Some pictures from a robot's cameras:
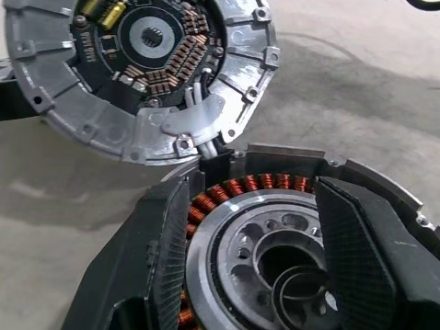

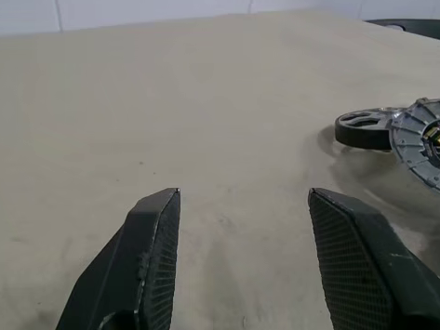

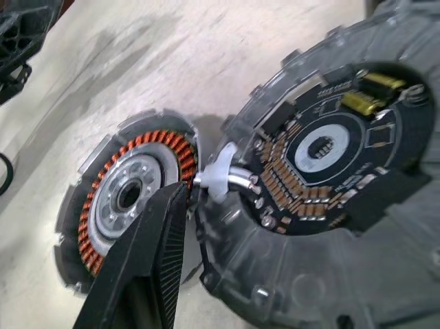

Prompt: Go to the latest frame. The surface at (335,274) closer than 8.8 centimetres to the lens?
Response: yes

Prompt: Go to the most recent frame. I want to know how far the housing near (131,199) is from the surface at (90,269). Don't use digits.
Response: four centimetres

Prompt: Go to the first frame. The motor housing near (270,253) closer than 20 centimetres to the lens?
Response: yes

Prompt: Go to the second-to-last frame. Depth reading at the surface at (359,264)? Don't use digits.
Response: seven centimetres

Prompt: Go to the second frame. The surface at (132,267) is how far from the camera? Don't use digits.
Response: seven centimetres

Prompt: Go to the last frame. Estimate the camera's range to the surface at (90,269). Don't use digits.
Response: thirteen centimetres

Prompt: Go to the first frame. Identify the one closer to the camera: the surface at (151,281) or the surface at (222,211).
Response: the surface at (151,281)

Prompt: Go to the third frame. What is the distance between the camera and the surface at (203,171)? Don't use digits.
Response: eleven centimetres

